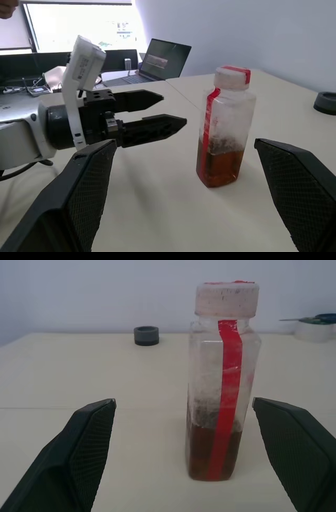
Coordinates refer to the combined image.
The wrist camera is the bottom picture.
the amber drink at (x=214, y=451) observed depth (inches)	6.5
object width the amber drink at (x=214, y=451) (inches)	1.7
